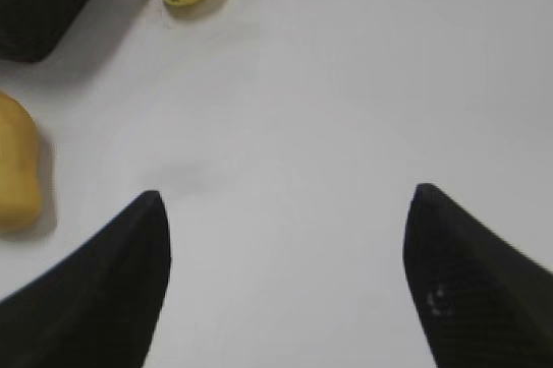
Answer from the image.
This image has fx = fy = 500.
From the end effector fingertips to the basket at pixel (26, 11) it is 14 inches.
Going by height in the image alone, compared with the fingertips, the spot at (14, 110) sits higher.
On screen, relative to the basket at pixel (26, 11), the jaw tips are lower.
